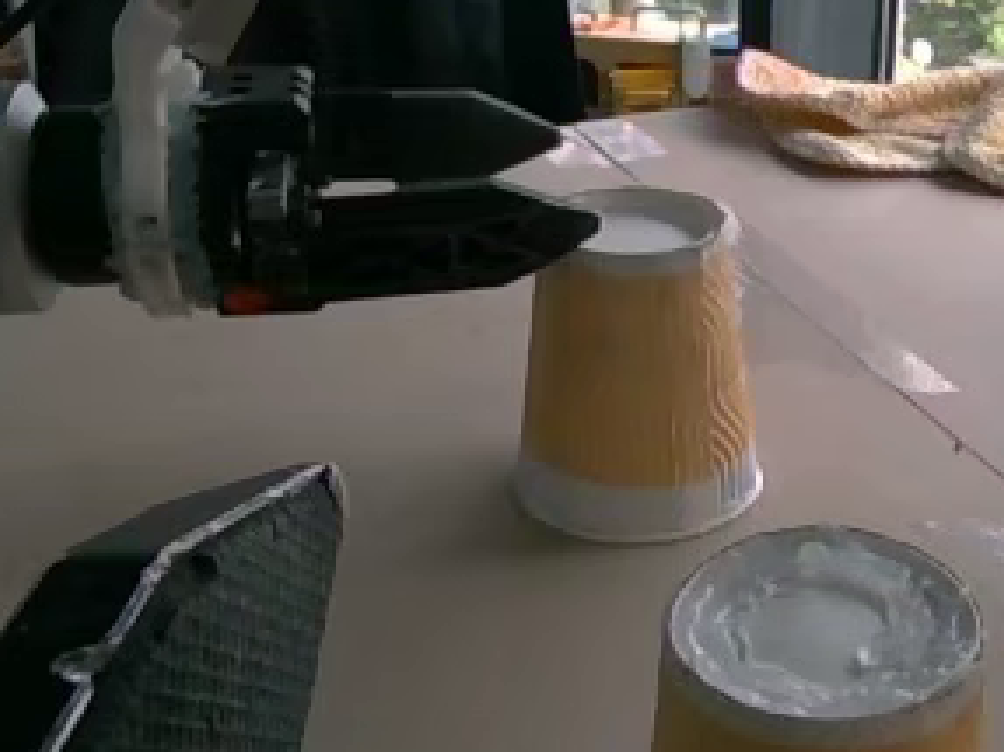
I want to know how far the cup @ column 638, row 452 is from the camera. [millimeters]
Looks like 388mm.
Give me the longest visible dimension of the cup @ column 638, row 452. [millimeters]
101mm end to end.
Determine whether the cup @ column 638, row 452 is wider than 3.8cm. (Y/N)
Y.
